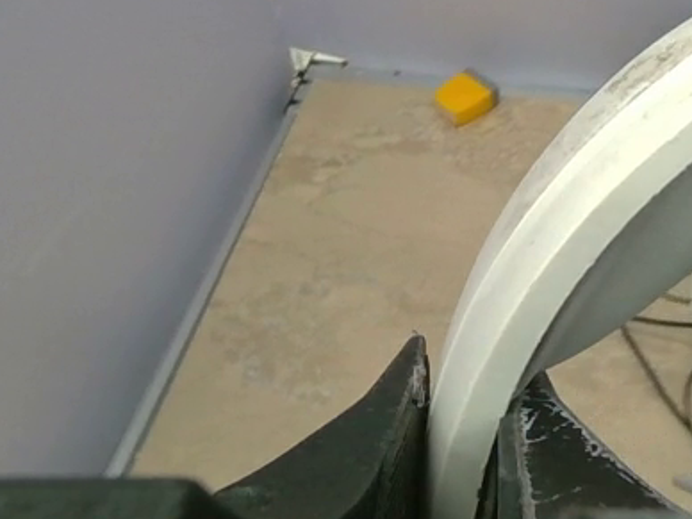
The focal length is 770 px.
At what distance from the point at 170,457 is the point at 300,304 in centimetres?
14.0

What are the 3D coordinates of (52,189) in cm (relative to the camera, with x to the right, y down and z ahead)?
(-18.0, -4.5, 53.4)

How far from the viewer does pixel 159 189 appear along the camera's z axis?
2.080ft

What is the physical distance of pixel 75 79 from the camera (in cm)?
53.6

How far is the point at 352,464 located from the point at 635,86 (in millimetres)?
62

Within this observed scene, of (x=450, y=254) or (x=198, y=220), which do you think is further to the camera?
(x=198, y=220)

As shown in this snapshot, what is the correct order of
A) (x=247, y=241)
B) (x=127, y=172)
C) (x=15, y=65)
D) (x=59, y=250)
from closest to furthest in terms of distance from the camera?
(x=15, y=65), (x=59, y=250), (x=127, y=172), (x=247, y=241)

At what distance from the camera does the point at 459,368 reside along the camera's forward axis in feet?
0.337

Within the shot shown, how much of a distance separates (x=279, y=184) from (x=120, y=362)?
0.639 feet

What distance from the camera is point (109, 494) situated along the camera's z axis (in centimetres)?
3.7

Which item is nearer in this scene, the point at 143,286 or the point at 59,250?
the point at 59,250

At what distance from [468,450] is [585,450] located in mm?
18

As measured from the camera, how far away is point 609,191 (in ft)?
0.293

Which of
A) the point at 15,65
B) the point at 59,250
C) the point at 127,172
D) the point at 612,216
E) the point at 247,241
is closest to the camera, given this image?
the point at 612,216

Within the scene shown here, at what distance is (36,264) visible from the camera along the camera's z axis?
53.1 centimetres

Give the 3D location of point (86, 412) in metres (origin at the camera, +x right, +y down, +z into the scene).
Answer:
(-0.175, 0.106, 0.591)

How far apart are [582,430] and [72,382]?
1.734 feet

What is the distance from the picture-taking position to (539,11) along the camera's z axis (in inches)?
25.98

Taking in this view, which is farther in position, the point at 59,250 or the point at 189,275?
the point at 189,275

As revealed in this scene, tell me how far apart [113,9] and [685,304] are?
0.459 meters

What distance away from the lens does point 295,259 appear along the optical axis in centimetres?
64.7

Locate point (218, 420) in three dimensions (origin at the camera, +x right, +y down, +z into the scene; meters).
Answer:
(-0.085, 0.112, 0.578)

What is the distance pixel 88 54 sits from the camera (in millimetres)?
544
